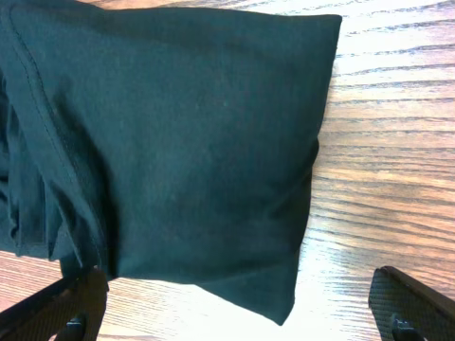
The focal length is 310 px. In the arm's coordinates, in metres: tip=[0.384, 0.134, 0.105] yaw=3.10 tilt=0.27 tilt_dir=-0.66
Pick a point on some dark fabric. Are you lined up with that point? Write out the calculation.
Dark fabric: at (130, 117)
Where the gripper would land: (274, 183)
Gap right in the image ≈ -0.089 m
Gap up in the image ≈ 0.038 m
Image right, in the arm's axes = (cos(yaw), sin(yaw)) = (cos(3.10), sin(3.10)) = (-0.999, 0.042)
Image up, in the arm's axes = (-sin(yaw), cos(yaw)) = (-0.042, -0.999)
Move = gap right × image right + gap up × image up = -0.089 × (-0.999, 0.042) + 0.038 × (-0.042, -0.999) = (0.087, -0.042) m
Target = tip + move = (0.384, 0.134) + (0.087, -0.042) = (0.471, 0.092) m
Length of the move = √(0.087² + (-0.042)²) = 0.097 m
Lined up (within 0.02 m)? 0.097 ≥ 0.02, so no
